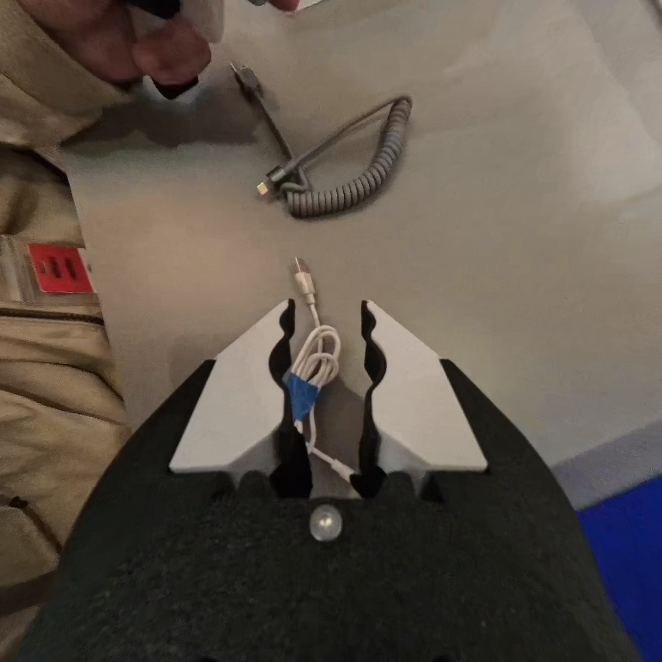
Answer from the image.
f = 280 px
Give me the direct distance from the grey table @ (501, 214) to pixel (57, 51). Answer: 315 mm
How far off is pixel (306, 43) from pixel (36, 420)? Answer: 370 mm
What is the true 3D distance from pixel (458, 238) to pixel (77, 83)? Answer: 290 mm
What is the distance between the camera and pixel (306, 43)? Answer: 245 mm
how much further is pixel (77, 83) than pixel (275, 651) from the cam Answer: 151 mm
What is the distance between the camera and the grey table @ (501, 214)? Answer: 220 mm
